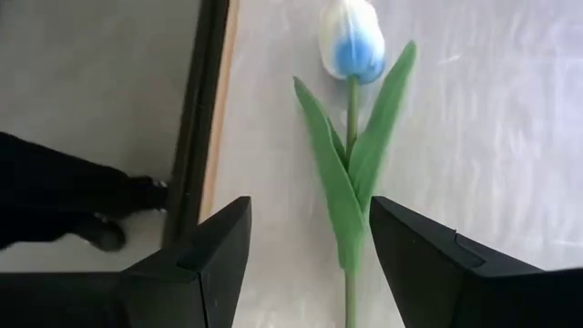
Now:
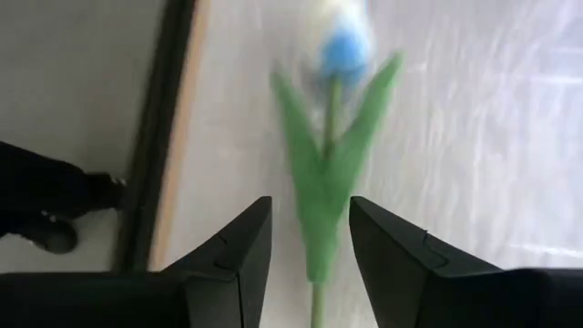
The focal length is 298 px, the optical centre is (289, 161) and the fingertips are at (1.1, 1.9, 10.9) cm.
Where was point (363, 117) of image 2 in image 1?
[384, 109]
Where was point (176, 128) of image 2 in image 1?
[215, 129]
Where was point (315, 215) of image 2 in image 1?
[342, 207]
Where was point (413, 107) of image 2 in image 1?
[432, 92]
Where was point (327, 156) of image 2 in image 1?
[349, 151]
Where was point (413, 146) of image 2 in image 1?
[434, 127]
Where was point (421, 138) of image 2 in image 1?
[441, 120]
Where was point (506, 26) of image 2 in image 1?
[527, 8]
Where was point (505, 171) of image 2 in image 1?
[528, 149]
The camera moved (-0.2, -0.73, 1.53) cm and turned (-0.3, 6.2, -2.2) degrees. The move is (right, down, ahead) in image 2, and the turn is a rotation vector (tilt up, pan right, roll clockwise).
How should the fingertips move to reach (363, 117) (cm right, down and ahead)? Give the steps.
Match in image 1: (384, 109)
Lens distortion: small, but there's too little parallax to triangulate reliably
Estimated depth ≈ 14.6 cm
Right of the camera = (x - centre x) · depth / focal length = (363 - 289) · 14.6 / 298 = 3.6 cm
Down from the camera = (y - centre y) · depth / focal length = (117 - 161) · 14.6 / 298 = -2.2 cm
From the fingertips = (right, down, depth) - fingertips = (3.6, -2.2, 14.6) - (1.1, 1.9, 10.9) = (2.5, -4.1, 3.7) cm
Between the fingers? no
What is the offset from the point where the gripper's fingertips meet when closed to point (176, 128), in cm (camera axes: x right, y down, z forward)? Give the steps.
Match in image 1: (215, 129)
Lens distortion: small
Without the rotation = (215, 129) rotated by (0.3, -6.2, 2.2) degrees = (181, 123)
Parallax in x = 181 - 176 = 5 px, too small to triangulate
Estimated depth ≈ 15.0 cm
Right of the camera = (x - centre x) · depth / focal length = (176 - 289) · 15.0 / 298 = -5.7 cm
Down from the camera = (y - centre y) · depth / focal length = (128 - 161) · 15.0 / 298 = -1.7 cm
From the fingertips = (right, down, depth) - fingertips = (-5.7, -1.7, 15.0) - (1.1, 1.9, 10.9) = (-6.8, -3.6, 4.1) cm
Between the fingers? no
